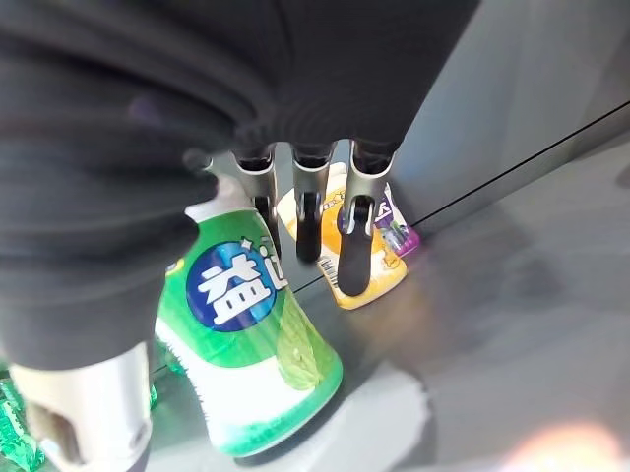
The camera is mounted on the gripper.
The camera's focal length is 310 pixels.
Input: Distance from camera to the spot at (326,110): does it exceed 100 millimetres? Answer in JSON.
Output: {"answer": false}
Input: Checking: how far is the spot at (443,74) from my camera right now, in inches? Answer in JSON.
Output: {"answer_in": 10.7}
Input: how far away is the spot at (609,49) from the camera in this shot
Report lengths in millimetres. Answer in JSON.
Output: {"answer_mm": 223}
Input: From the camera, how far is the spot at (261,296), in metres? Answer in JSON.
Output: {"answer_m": 0.115}
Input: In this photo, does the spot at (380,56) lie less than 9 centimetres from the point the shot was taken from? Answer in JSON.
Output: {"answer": true}
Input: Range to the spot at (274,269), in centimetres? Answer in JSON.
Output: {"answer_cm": 12.2}
